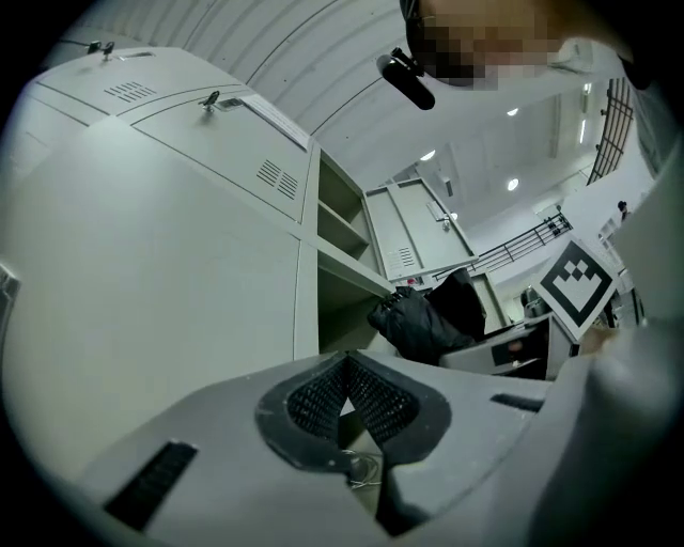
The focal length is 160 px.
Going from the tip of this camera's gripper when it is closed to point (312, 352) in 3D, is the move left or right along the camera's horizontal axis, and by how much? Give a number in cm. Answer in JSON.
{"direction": "left", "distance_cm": 3.8}

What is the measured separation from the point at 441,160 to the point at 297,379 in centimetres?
497.2

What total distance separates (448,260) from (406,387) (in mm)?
433

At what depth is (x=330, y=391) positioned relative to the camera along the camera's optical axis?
0.082 metres

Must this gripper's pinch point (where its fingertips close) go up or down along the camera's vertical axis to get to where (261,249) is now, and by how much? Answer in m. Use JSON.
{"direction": "up", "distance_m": 0.077}

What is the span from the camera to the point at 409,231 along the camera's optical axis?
481mm

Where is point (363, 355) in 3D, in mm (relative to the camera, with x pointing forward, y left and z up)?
(97, -14, -54)

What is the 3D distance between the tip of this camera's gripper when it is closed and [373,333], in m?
0.342

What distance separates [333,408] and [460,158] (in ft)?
17.034

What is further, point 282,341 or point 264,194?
point 264,194

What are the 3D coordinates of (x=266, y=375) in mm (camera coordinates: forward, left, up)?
(71, 40, -54)

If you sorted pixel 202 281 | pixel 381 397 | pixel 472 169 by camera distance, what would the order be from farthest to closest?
pixel 472 169 > pixel 202 281 > pixel 381 397

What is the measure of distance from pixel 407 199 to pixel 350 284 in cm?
43.9

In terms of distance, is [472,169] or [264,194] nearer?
[264,194]

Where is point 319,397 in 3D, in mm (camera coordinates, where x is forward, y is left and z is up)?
(72, 13, -67)

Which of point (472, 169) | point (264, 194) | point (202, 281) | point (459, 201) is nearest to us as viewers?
point (202, 281)

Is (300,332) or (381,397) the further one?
(300,332)

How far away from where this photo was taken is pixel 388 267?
45.3cm

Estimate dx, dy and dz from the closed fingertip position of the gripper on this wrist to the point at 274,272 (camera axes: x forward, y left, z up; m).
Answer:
(0.045, 0.077, 0.053)

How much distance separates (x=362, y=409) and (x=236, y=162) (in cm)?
29.1

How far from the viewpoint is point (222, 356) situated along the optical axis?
0.290 ft

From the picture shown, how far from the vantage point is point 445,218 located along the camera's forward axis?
1.500 ft

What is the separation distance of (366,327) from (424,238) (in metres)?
0.316

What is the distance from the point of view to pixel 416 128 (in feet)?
3.554

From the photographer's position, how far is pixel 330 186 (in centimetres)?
58.4

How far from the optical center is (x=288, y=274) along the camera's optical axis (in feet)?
0.553

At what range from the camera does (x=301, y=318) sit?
159mm
